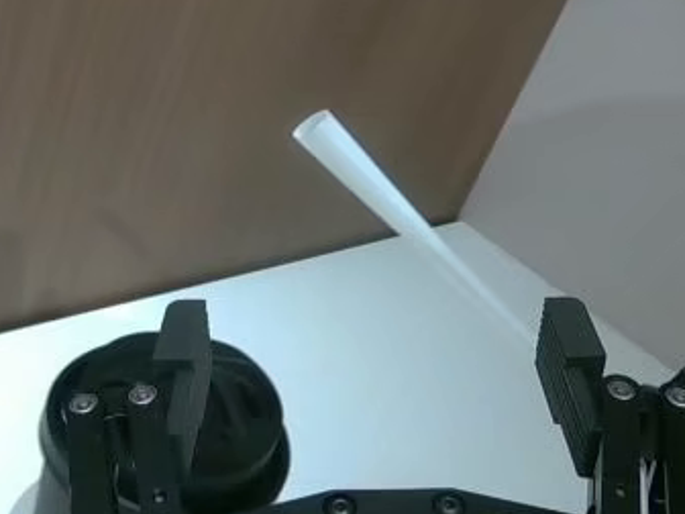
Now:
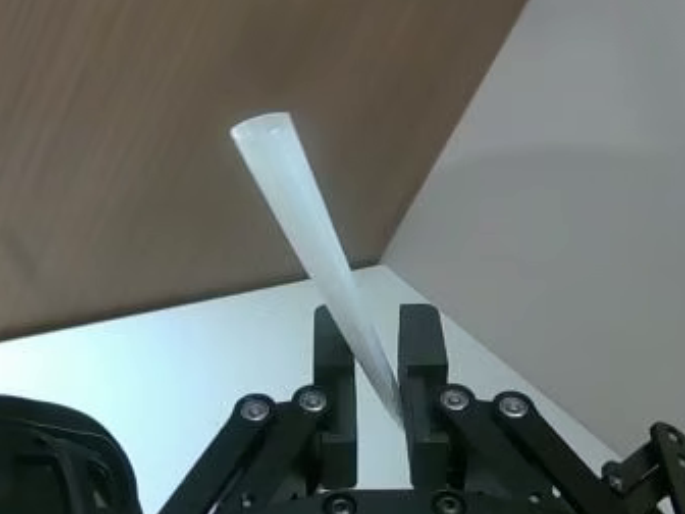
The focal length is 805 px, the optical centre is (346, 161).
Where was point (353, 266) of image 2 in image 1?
[433, 223]
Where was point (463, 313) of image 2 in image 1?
[542, 264]
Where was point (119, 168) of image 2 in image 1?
[224, 141]
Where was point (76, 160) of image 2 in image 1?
[188, 136]
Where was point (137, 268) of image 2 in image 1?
[242, 232]
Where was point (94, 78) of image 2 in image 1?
[201, 62]
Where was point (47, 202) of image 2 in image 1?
[165, 175]
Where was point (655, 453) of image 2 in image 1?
out of view
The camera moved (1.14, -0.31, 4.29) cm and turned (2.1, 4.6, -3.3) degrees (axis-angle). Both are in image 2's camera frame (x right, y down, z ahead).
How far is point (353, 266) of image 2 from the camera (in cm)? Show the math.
In image 1: (433, 223)
Lens distortion: small
With the camera's turn undone = (433, 223) rotated by (-2.1, -4.6, 3.3) degrees = (364, 255)
Disparity in x = 364 − 353 = 11 px
Pixels from centre = 364 − 346 = 18 px
Depth = (focal length × move right − pixels from centre × move ahead) ÷ disparity = (805 × 1.14 − 18 × 4.29) ÷ 11 = (917.7 − 77.22) ÷ 11 = 840.48 ÷ 11 = 76.4 cm
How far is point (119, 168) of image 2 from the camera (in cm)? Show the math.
In image 1: (224, 141)
Lens distortion: small
With the camera's turn undone = (224, 141) rotated by (-2.1, -4.6, 3.3) degrees = (158, 161)
Disparity in x = 158 − 119 = 39 px
Pixels from centre = 158 − 346 = -188 px
Depth = (focal length × move right − pixels from centre × move ahead) ÷ disparity = (805 × 1.14 − (-188) × 4.29) ÷ 39 = (917.7 − (-806.52)) ÷ 39 = 1724.22 ÷ 39 = 44.2 cm
